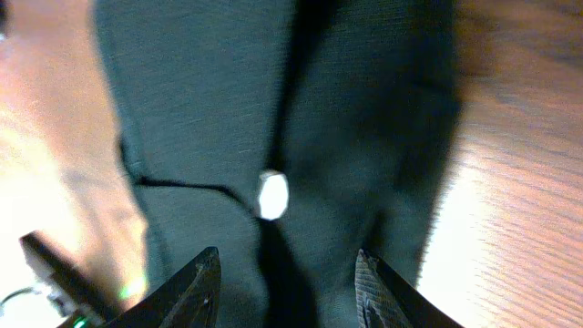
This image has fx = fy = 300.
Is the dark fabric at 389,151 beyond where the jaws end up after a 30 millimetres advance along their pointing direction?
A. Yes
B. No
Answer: A.
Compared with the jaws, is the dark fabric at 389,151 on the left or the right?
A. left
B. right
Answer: B.
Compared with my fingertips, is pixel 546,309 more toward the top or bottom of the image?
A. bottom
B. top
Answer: A.
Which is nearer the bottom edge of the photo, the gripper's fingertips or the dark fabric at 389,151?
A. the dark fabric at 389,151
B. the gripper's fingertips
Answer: B.
